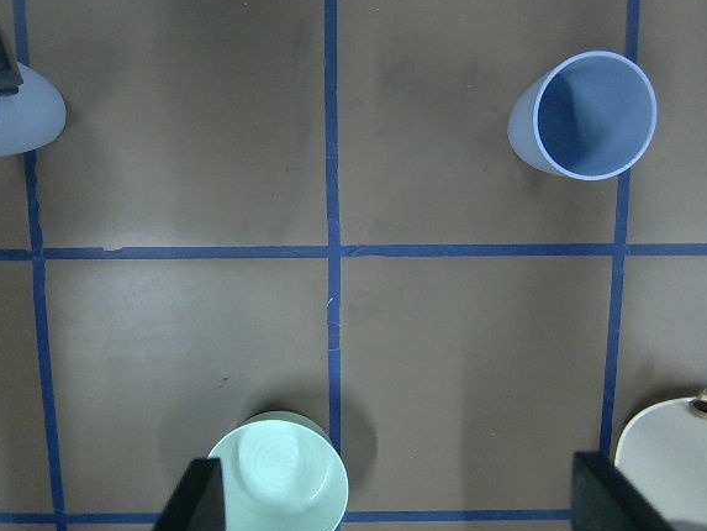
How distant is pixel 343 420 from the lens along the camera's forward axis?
0.498 metres

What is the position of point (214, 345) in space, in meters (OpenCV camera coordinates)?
(-0.118, 0.067, 0.486)

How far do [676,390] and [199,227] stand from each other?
1.408ft

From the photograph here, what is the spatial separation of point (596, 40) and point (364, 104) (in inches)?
7.43

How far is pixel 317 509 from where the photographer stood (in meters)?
0.495

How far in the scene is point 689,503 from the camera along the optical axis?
50.6 cm

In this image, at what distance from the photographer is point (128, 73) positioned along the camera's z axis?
0.449m

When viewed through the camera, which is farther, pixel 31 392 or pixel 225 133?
pixel 31 392

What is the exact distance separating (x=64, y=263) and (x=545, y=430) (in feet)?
1.416

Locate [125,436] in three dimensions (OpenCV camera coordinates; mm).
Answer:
(-198, 148, 498)

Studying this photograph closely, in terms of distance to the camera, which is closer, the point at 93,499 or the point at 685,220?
the point at 685,220

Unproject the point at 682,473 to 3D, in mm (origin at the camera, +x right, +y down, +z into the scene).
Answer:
(288, 182, 502)

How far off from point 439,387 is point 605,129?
24.3cm

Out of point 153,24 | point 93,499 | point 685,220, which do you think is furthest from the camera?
point 93,499

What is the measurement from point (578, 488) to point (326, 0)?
404 millimetres

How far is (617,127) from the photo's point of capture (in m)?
0.395

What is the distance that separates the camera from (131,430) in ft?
1.630

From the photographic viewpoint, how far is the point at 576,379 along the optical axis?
1.619ft

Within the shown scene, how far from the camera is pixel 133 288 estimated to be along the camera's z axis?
47.7 cm

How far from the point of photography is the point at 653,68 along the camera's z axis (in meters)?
0.452

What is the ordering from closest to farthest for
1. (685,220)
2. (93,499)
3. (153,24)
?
(153,24) → (685,220) → (93,499)

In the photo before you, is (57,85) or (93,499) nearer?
(57,85)

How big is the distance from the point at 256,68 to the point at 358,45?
0.270 feet
